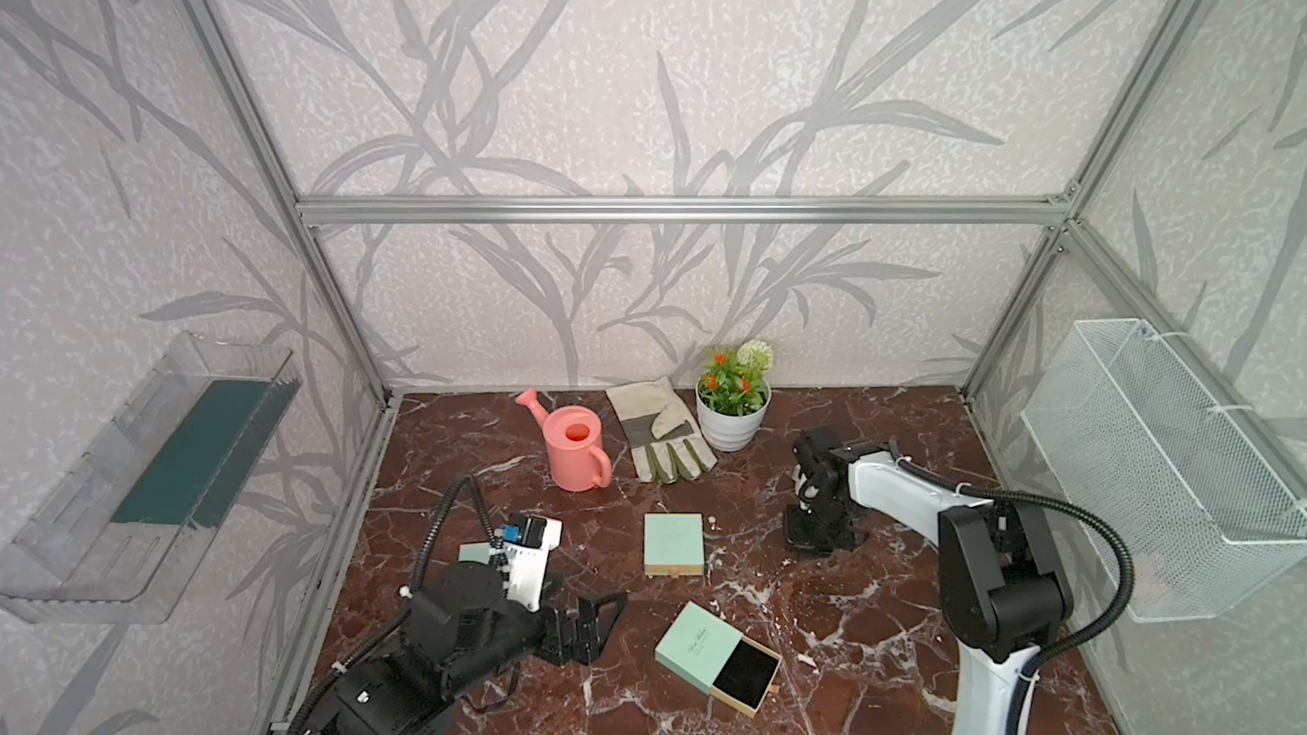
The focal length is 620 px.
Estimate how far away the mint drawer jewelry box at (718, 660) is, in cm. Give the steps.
Actual span ≈ 9.4 cm
Opposite edges: (700, 689), (735, 630)
Span in pixels = √((735 - 700)² + (689 - 630)²) = 69 px
Distance from the camera = focal length × actual span / span in pixels = 620 × 9.4 / 69 = 84.5 cm
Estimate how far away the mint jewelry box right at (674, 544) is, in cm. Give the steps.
Actual span ≈ 9.8 cm
Opposite edges: (642, 544), (705, 544)
Span in pixels = 705 - 642 = 63 px
Distance from the camera = focal length × actual span / span in pixels = 620 × 9.8 / 63 = 96.4 cm
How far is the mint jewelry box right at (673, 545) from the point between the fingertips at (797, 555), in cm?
20.0
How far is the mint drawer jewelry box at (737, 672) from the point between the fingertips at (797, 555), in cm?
23.2
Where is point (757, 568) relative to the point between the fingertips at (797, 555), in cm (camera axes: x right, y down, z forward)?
-6.6, 2.0, -0.6
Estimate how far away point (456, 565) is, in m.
0.539
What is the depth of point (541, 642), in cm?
61.7
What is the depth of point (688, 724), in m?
0.836
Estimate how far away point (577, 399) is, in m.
1.225
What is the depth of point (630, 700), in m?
0.858
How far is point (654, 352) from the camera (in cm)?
120.9
